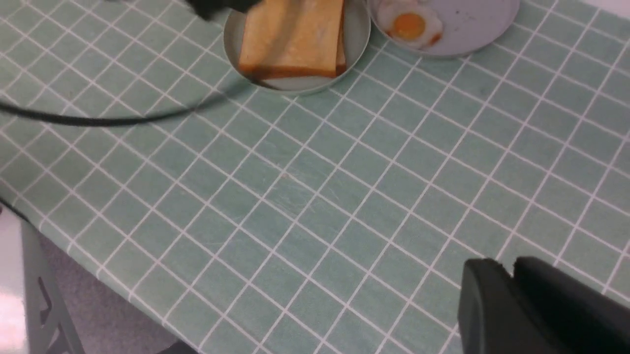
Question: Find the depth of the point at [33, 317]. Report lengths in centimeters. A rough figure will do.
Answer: 53 cm.

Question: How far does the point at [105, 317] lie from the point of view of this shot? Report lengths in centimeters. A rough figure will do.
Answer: 134 cm.

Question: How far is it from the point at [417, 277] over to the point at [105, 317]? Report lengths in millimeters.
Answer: 1193 mm.

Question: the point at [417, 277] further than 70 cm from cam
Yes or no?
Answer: No.

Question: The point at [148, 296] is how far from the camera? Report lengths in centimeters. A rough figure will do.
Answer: 47 cm.

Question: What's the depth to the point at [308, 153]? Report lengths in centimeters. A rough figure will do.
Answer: 52 cm.

